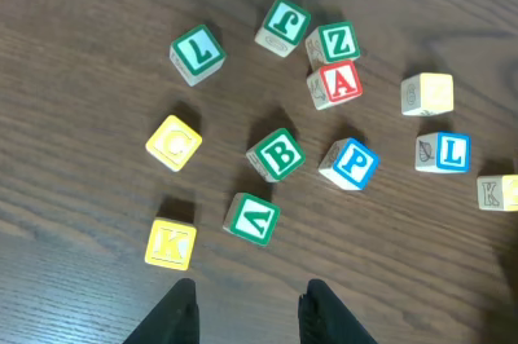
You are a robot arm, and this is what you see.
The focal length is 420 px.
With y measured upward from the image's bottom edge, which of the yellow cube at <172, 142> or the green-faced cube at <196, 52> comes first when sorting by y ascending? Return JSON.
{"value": "the yellow cube"}
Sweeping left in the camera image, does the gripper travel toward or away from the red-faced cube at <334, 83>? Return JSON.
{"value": "away from"}
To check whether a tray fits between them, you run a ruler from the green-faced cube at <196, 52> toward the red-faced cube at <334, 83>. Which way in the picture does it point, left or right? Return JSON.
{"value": "right"}
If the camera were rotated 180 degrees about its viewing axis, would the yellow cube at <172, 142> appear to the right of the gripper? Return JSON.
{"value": "yes"}
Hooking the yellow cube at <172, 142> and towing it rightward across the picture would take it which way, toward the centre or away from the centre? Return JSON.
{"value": "toward the centre"}
